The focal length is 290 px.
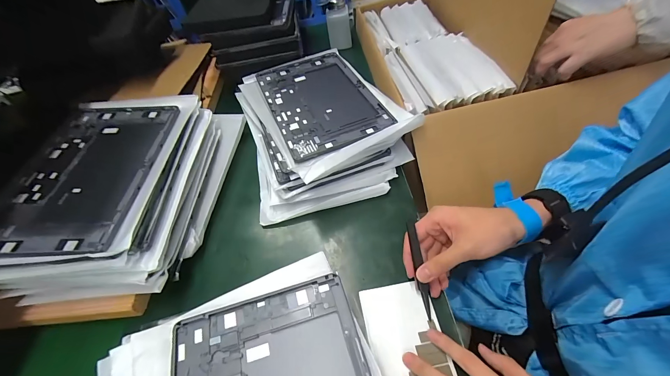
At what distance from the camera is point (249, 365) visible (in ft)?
0.854

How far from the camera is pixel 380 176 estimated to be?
435 millimetres

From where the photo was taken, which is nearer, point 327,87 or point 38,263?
point 38,263

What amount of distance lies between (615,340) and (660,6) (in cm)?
39.5

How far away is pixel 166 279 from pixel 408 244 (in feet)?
0.955

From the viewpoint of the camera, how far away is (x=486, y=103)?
43.1 centimetres

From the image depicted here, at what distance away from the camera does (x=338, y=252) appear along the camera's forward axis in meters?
0.383

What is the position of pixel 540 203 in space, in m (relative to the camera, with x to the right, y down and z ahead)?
(0.224, 0.017, 0.316)

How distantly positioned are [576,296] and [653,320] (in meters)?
0.104

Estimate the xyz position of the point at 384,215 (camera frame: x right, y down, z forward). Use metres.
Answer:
(0.073, 0.041, 0.422)

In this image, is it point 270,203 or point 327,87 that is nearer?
point 270,203

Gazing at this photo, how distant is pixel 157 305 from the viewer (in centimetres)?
37.3

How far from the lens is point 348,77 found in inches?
20.98

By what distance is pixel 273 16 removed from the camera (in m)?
0.541

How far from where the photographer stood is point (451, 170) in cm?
45.1

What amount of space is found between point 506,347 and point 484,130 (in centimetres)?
30.6

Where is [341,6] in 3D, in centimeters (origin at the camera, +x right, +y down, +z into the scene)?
(1.4, -40.4, 64.1)

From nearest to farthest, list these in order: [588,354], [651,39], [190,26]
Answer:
[588,354] < [651,39] < [190,26]

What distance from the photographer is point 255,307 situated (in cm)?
29.1

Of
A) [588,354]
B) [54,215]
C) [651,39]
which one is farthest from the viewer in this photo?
[651,39]

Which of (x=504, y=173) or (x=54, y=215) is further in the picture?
(x=504, y=173)

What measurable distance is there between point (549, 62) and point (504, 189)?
237 millimetres

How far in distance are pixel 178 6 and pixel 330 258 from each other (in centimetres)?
74.6
